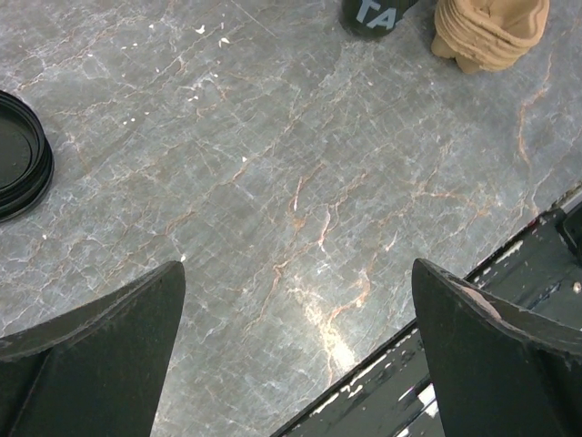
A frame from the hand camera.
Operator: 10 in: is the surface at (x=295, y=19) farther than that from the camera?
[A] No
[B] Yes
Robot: [B]
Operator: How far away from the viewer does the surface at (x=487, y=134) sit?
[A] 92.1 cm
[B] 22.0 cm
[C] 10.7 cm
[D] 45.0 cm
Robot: [D]
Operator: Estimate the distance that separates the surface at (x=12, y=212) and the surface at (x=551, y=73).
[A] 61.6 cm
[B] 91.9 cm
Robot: [A]
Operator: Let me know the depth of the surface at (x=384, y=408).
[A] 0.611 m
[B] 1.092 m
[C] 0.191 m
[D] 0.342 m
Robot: [D]
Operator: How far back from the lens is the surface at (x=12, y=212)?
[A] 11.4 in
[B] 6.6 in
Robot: [A]
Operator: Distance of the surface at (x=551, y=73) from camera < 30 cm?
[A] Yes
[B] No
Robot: [B]
